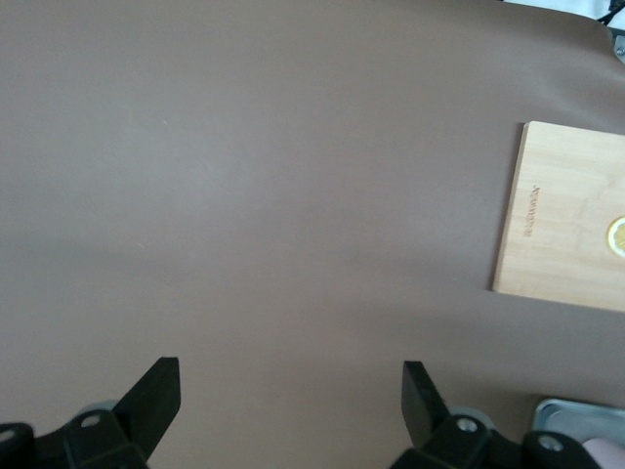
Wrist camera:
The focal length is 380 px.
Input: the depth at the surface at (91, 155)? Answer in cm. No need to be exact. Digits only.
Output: 53
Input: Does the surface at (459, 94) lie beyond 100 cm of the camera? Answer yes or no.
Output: no
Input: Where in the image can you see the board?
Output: (562, 220)
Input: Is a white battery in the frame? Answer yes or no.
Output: no
